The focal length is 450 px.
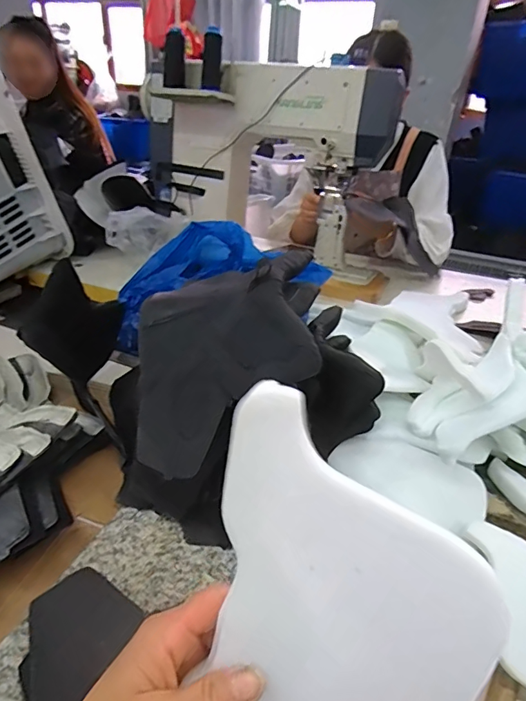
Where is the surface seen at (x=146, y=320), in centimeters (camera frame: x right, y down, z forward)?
(-13.5, -3.5, 52.6)

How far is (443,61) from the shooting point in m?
2.12

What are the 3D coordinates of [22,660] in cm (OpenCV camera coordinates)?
(-21.3, 27.4, 40.2)

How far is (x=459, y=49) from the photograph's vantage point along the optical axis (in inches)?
82.26

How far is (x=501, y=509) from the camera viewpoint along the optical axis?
530 millimetres

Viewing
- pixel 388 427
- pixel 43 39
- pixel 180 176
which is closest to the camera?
pixel 388 427

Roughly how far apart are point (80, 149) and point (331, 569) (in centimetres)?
177.8

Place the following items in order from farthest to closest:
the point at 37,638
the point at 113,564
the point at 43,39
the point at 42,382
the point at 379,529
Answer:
the point at 43,39 > the point at 42,382 > the point at 113,564 > the point at 37,638 > the point at 379,529

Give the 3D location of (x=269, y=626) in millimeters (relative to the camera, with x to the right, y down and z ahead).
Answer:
(3, 136, 225)

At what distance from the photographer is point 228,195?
3.654 ft

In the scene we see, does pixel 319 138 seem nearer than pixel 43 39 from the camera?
Yes

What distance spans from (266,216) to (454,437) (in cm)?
141.1

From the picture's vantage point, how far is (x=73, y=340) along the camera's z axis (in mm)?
729

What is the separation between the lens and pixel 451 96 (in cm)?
213.8

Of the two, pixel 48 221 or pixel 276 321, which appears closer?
pixel 276 321

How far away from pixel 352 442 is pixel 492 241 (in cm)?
247.5

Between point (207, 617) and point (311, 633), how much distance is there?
58 mm

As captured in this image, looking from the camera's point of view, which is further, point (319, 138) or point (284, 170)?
point (284, 170)

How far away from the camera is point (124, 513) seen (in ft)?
1.76

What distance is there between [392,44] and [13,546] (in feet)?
3.94

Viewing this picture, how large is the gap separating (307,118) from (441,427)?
710 mm

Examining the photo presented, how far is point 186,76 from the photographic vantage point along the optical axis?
0.99 meters

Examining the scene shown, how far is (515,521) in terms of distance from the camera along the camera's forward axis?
1.700 ft
